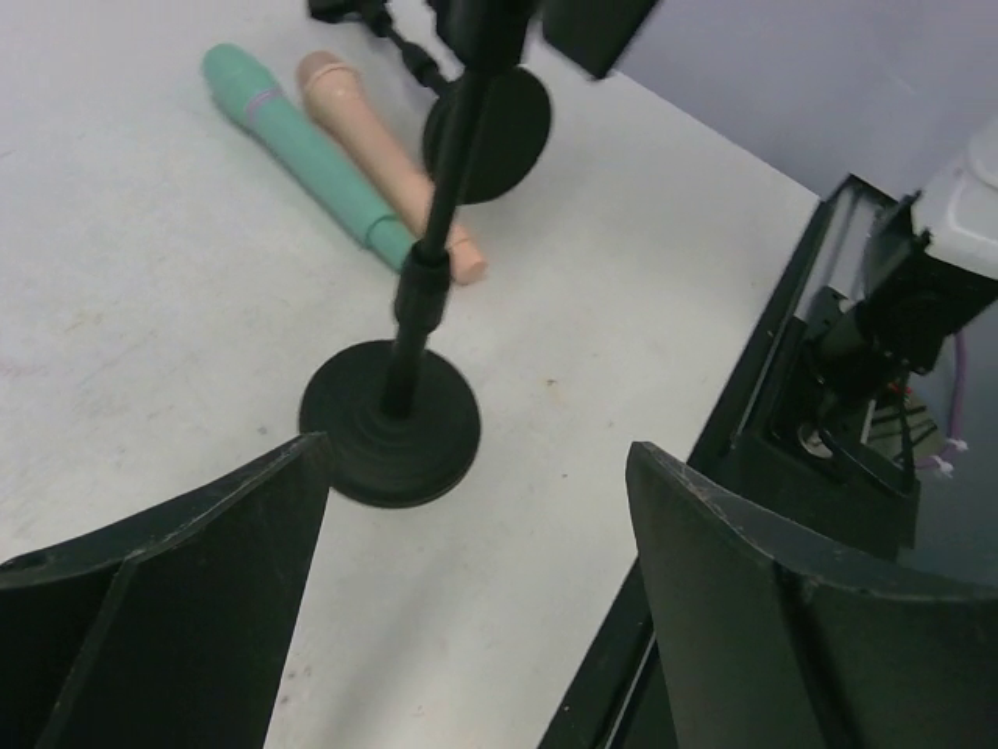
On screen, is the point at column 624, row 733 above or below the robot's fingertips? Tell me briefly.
In the photo, the point at column 624, row 733 is below the robot's fingertips.
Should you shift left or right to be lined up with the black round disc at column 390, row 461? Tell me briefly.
Left.
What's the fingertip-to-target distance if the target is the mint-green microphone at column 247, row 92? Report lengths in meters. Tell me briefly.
My estimate: 0.420m.
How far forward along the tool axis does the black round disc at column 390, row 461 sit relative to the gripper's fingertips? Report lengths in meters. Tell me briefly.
About 0.103m.
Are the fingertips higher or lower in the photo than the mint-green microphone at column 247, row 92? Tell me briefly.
The fingertips are lower in the photo.
